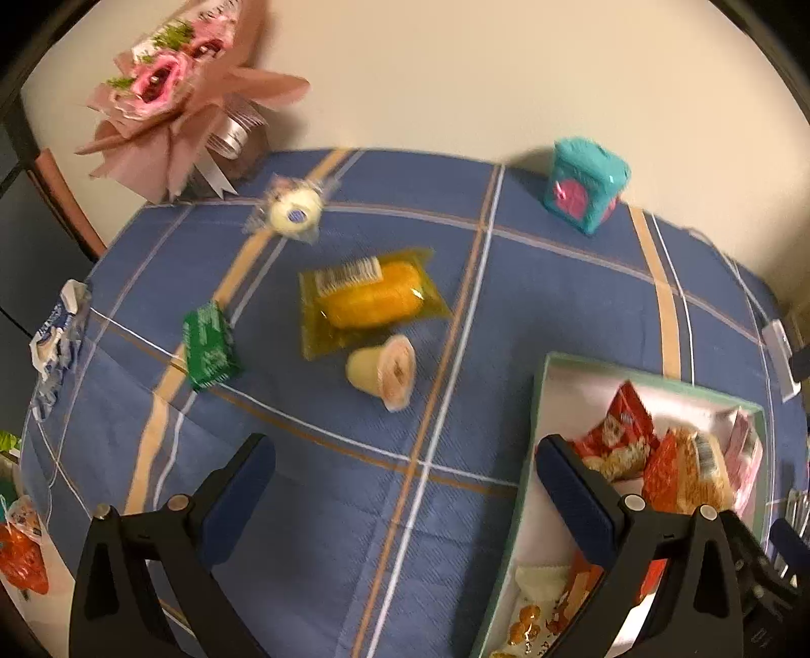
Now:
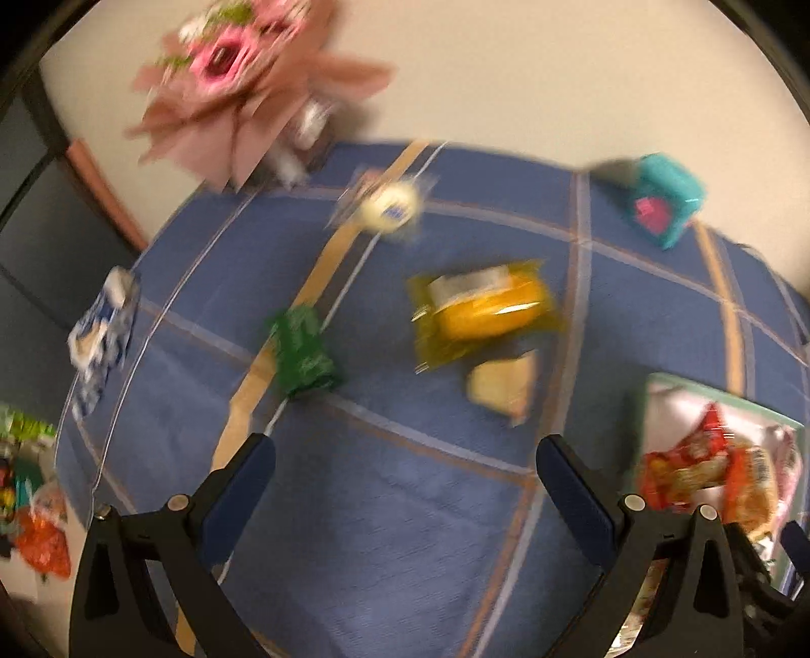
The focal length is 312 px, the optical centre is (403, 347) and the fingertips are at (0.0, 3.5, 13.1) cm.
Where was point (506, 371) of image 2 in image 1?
[375, 355]
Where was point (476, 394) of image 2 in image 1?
[352, 380]
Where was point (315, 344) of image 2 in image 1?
[218, 338]
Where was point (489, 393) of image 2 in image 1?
[363, 379]
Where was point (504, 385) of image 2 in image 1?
[376, 371]
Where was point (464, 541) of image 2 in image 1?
[345, 527]
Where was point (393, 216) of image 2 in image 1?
[297, 218]
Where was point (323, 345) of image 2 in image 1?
[228, 340]
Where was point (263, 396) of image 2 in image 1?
[179, 388]
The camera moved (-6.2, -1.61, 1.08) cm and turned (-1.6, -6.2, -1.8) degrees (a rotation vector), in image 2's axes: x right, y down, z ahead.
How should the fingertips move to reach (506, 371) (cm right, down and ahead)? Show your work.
In image 1: (375, 355)
Lens distortion: small
Corrected for the turn = (375, 355) rotated by (1.6, 6.2, 1.8) degrees = (409, 346)
Parallax in x = 409 - 506 = -97 px
Pixels from centre = 409 - 403 = 6 px
Depth = (focal length * move right - pixels from centre * move ahead) / parallax = (312 * (-6.2) - 6 * 1.08) / (-97) = (-1934.4 - 6.48) / (-97) = -1940.88 / (-97) = 20.0 cm
Right of the camera ~ 6.9 cm
Down from the camera ~ 1.6 cm
Offset = (right, down, depth) - fingertips = (6.9, 1.6, 20.0) - (0.0, 3.5, 13.1) = (6.9, -1.9, 6.9) cm
Between the fingers? no
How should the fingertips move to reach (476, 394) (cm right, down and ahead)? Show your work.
In image 1: (352, 380)
Lens distortion: small
Corrected for the turn = (352, 380) rotated by (1.6, 6.2, 1.8) degrees = (385, 370)
Parallax in x = 385 - 476 = -91 px
Pixels from centre = 385 - 403 = -18 px
Depth = (focal length * move right - pixels from centre * move ahead) / parallax = (312 * (-6.2) - (-18) * 1.08) / (-91) = (-1934.4 - (-19.44)) / (-91) = -1914.96 / (-91) = 21.0 cm
Right of the camera = (x - centre x) * depth / focal length = (476 - 403) * 21.0 / 312 = 4.9 cm
Down from the camera = (y - centre y) * depth / focal length = (394 - 347) * 21.0 / 312 = 3.2 cm
Offset = (right, down, depth) - fingertips = (4.9, 3.2, 21.0) - (0.0, 3.5, 13.1) = (4.9, -0.3, 7.9) cm
Between the fingers? no
